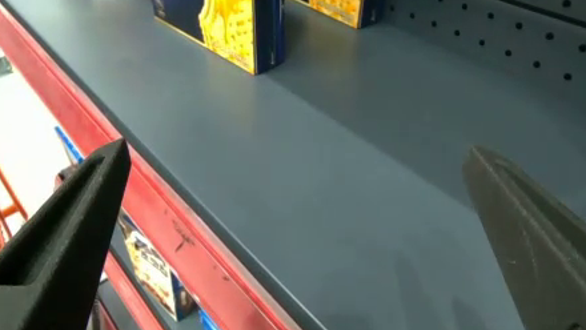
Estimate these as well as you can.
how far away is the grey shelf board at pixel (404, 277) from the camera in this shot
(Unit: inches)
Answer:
9.8in.
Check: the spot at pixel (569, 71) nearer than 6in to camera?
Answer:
No.
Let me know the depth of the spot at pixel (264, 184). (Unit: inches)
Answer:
11.6in.
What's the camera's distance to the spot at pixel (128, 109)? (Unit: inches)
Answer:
13.4in.
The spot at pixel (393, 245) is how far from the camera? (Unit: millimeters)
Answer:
265mm.
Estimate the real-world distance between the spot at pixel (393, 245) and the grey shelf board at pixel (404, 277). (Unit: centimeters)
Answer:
2.2cm.
